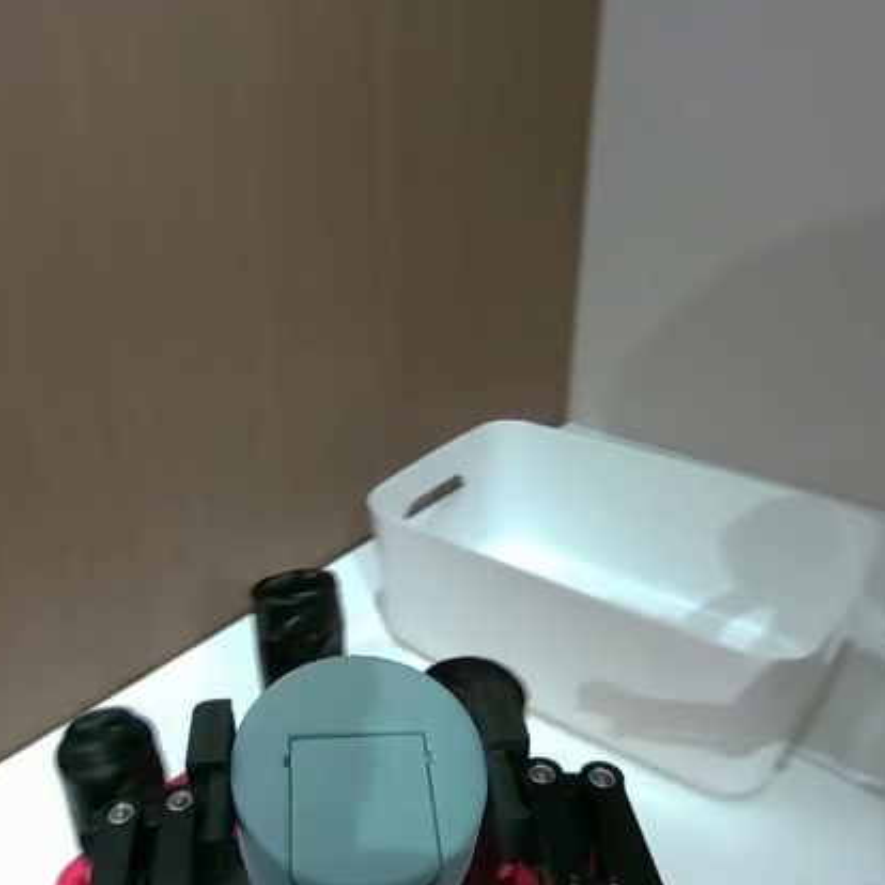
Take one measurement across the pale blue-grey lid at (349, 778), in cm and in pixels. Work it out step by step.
True size ≈ 5.0 cm
Opposite edges: (231, 790), (487, 766)
Size in pixels = √((487 - 231)² + (790 - 766)²) = 257 px
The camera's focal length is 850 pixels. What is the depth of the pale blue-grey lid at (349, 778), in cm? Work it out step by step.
Depth = focal length × true size / size in pixels = 850 × 5.0 / 257 = 16.5 cm
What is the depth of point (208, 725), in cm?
17.3
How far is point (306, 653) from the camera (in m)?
0.41
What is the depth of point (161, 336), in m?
0.55
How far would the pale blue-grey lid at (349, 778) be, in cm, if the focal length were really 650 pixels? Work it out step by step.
Depth = focal length × true size / size in pixels = 650 × 5.0 / 257 = 12.6 cm
